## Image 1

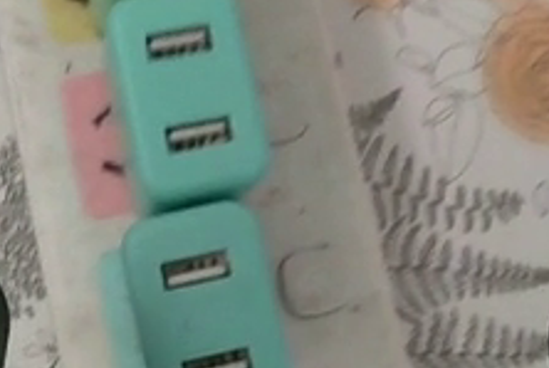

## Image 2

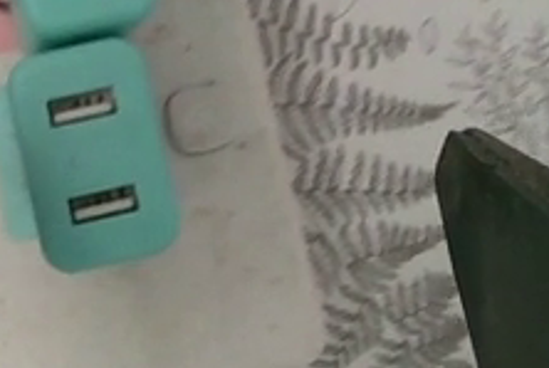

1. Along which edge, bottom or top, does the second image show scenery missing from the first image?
Bottom
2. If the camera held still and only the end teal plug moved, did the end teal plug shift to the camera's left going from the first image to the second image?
Yes
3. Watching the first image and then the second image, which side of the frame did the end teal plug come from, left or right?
Right
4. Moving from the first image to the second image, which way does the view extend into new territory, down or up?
Down
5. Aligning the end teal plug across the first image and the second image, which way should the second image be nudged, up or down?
Down
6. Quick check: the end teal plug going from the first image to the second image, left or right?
Left
